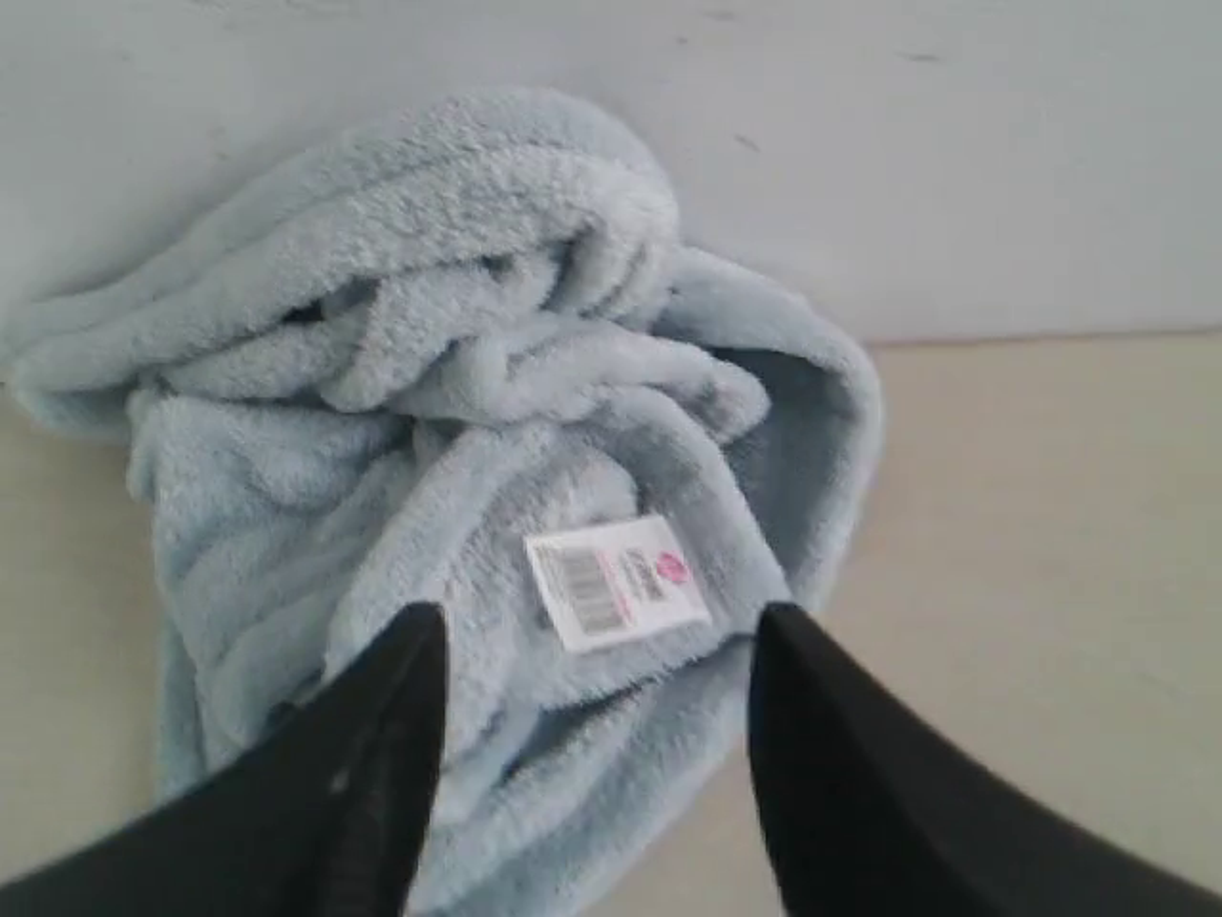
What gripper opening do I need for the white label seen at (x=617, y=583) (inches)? 1.5
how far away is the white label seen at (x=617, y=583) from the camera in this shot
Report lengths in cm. 22.8
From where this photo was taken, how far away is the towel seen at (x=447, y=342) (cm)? 23.3
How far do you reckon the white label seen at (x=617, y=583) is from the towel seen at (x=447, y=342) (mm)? 72
